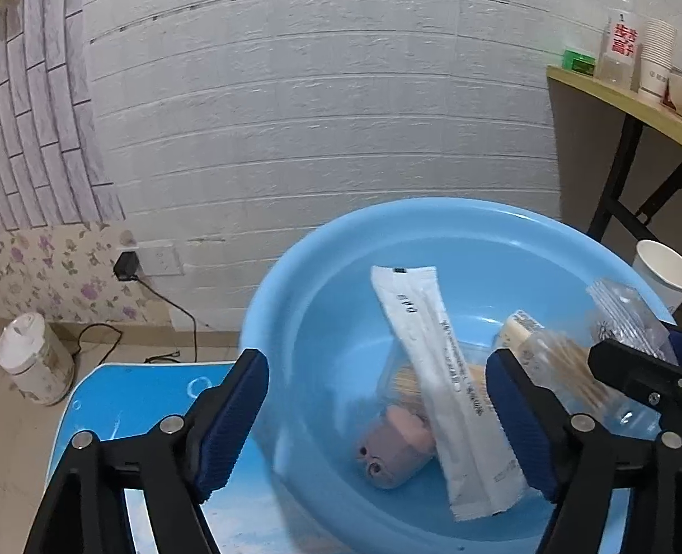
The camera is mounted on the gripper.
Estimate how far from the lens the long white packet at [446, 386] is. Approx. 17.8 centimetres
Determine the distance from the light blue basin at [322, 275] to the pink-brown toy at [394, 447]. Approx. 11.4 centimetres
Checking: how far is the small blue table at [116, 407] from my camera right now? Approx. 22.6 centimetres
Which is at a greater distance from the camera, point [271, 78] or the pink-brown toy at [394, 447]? Point [271, 78]
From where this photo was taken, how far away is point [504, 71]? Approx. 49.3 centimetres
